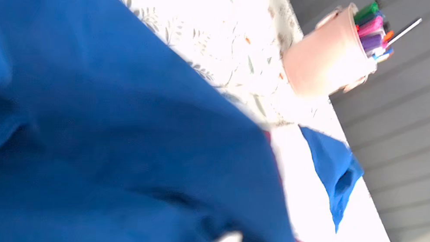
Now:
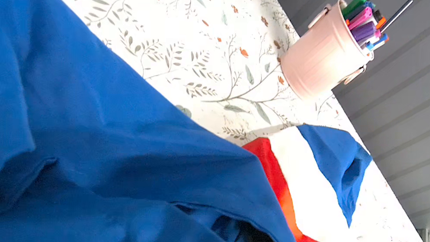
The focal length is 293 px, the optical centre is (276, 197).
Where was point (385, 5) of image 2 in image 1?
[394, 19]
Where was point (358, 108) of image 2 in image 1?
[349, 118]
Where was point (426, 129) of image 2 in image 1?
[414, 149]
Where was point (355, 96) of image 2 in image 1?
[348, 106]
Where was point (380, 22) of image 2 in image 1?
[388, 35]
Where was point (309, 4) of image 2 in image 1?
[316, 5]
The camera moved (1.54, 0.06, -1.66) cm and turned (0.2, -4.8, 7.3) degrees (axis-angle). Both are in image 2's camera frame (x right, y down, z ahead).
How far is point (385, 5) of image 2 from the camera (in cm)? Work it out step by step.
Match in image 1: (394, 19)
Lens distortion: small, but non-square pixels can throw off triangulation
Depth by eye ~ 55.2 cm
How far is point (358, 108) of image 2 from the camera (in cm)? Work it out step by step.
Match in image 1: (349, 118)
Lens distortion: small, but non-square pixels can throw off triangulation
Depth by eye ~ 66.2 cm
